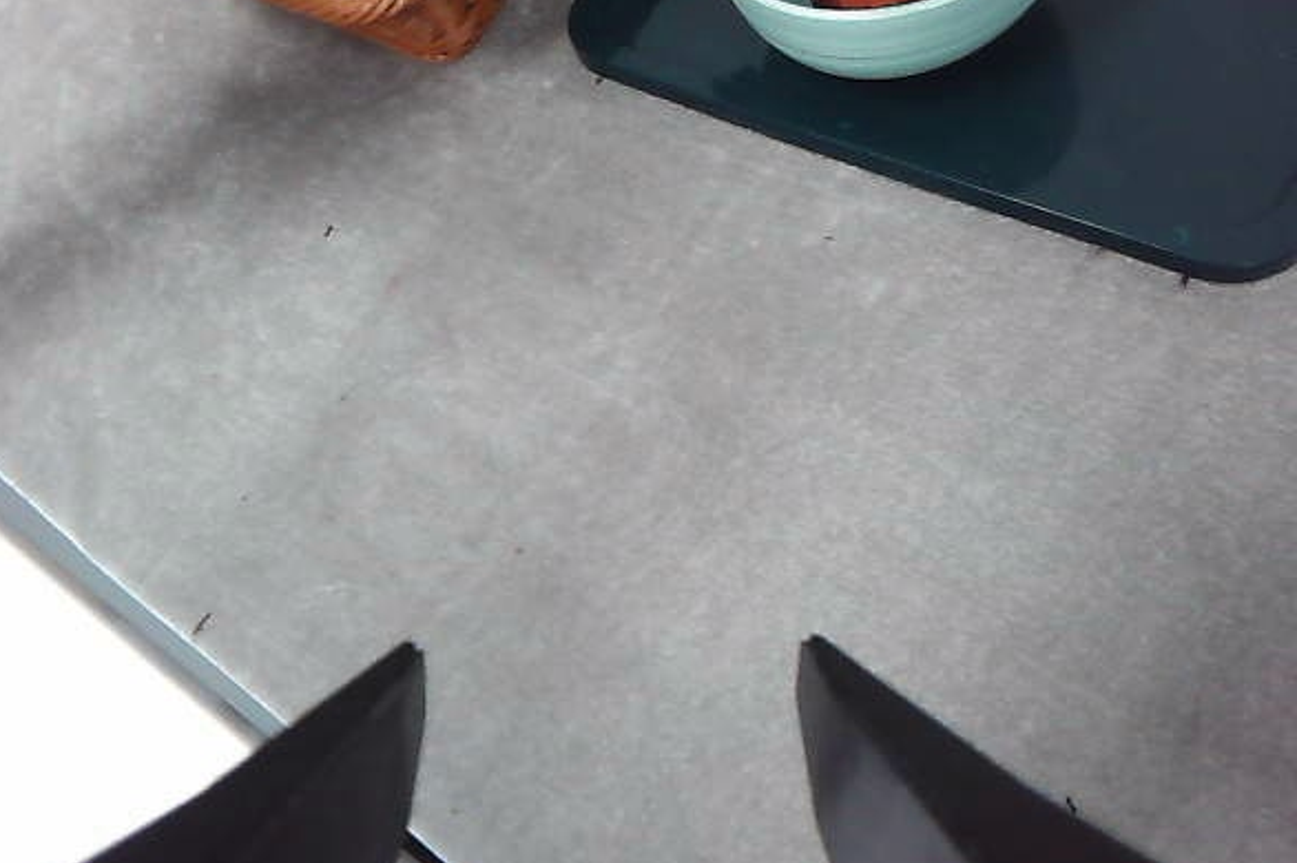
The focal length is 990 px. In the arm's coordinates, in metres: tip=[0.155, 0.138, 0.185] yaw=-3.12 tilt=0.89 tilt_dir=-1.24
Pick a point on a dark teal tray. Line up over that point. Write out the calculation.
Dark teal tray: at (1127, 120)
Going straight down, the gripper lands at: (828, 813)
Error right in the image ≈ 0.110 m
Error up in the image ≈ 0.197 m
Image right, in the arm's axes = (cos(yaw), sin(yaw)) = (cos(-3.12), sin(-3.12)) = (-1.000, -0.022)
Image up, in the arm's axes = (-sin(yaw), cos(yaw)) = (0.022, -1.000)
Move = error right × image right + error up × image up = 0.110 × (-1.000, -0.022) + 0.197 × (0.022, -1.000) = (-0.106, -0.199) m
New position = tip + move = (0.155, 0.138) + (-0.106, -0.199) = (0.049, -0.061) m
Length of the move = √((-0.106)² + (-0.199)²) = 0.225 m
Lined up before the move (within 0.02 m)? 0.225 ≥ 0.02, so no
